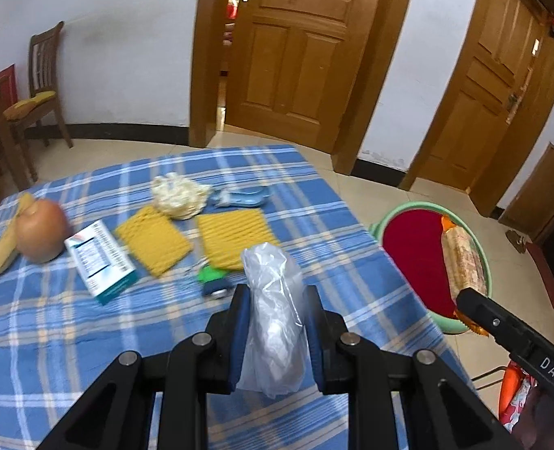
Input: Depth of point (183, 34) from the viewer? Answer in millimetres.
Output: around 926 millimetres
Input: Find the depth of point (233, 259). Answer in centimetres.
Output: around 22.5 centimetres
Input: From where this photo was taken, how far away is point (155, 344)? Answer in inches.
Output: around 7.0 inches
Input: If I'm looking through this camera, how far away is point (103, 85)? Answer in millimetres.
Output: around 1092 millimetres
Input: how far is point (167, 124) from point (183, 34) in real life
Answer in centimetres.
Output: around 55.9 centimetres
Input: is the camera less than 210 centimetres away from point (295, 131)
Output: yes
